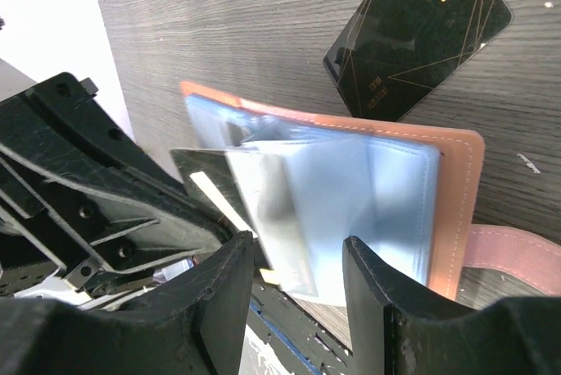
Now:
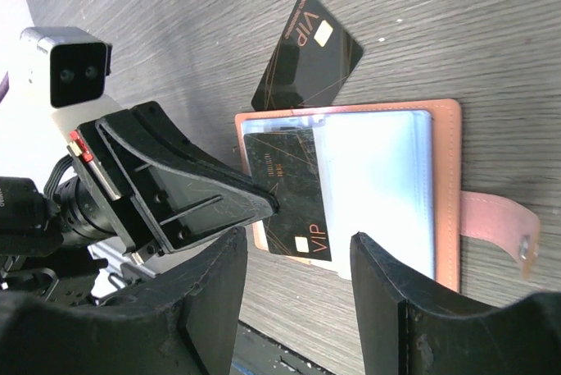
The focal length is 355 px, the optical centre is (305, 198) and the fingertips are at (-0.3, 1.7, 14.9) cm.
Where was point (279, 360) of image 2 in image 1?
[314, 335]
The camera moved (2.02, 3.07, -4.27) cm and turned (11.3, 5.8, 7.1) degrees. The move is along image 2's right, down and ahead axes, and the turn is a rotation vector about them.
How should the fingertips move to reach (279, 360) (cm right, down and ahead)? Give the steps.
In image 1: (314, 335)
Lens distortion: small
Corrected for the turn = (314, 335) rotated by (-11.3, -5.8, -7.1) degrees = (300, 423)
Disparity in y = 423 - 360 = 63 px
Pixels from centre = 423 - 198 = 225 px
Depth = (focal length · move down - pixels from centre · move ahead) / disparity = (355 · 3.07 - 225 · (-4.27)) / 63 = (1089.85 - (-960.75)) / 63 = 2050.6 / 63 = 32.5 cm
Right of the camera = (x - centre x) · depth / focal length = (279 - 305) · 32.5 / 355 = -2.4 cm
Down from the camera = (y - centre y) · depth / focal length = (360 - 198) · 32.5 / 355 = 14.8 cm
From the fingertips = (right, down, depth) - fingertips = (-2.4, 14.8, 32.5) - (-0.3, 1.7, 14.9) = (-2.1, 13.1, 17.6) cm
Is that point where the fingertips would close? no
